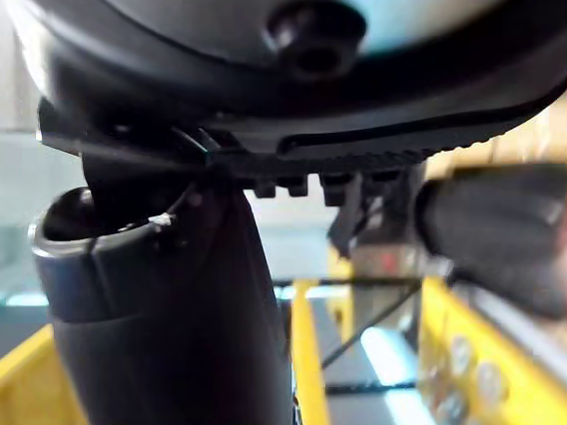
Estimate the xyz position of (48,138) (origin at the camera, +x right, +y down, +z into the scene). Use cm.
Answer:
(-4.7, -1.5, 6.0)

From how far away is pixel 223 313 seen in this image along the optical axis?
6.8 centimetres

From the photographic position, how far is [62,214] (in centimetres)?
6.8

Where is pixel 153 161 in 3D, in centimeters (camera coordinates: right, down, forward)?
(-2.7, -1.1, 6.3)

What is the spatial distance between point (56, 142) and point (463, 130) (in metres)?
0.086

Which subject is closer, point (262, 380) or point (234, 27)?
point (234, 27)

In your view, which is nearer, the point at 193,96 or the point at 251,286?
the point at 193,96

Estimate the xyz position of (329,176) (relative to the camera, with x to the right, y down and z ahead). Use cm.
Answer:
(1.3, -1.0, 8.5)

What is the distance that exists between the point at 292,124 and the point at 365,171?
30mm

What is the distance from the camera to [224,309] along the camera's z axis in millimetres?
68

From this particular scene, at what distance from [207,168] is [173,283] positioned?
0.026 meters

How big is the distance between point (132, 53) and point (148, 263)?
37 millimetres

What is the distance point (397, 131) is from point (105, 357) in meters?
0.077

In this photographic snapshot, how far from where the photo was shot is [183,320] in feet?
0.204

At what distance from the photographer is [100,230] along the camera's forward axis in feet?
0.227

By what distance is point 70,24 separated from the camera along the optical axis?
0.051 metres

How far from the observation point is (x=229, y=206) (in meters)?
0.071

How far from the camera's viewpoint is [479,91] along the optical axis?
0.192 ft

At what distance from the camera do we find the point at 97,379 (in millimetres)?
62

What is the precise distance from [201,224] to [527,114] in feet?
0.242

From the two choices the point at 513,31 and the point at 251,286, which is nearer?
the point at 513,31
